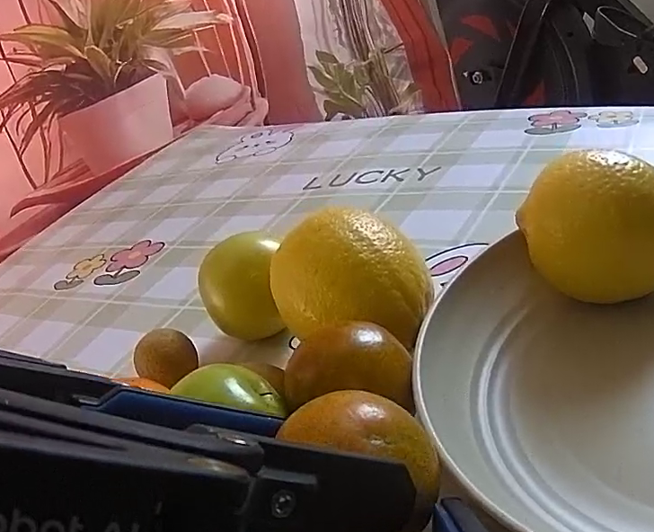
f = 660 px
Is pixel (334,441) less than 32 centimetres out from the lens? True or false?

True

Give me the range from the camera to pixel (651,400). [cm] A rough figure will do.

Maybe 19 centimetres.

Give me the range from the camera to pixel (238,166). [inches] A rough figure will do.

It's 21 inches away.

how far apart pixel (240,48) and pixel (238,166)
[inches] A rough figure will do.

Around 15 inches, point to point.

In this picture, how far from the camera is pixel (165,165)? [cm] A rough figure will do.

Estimated at 61 centimetres.

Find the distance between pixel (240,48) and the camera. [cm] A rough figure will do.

85 centimetres from the camera.

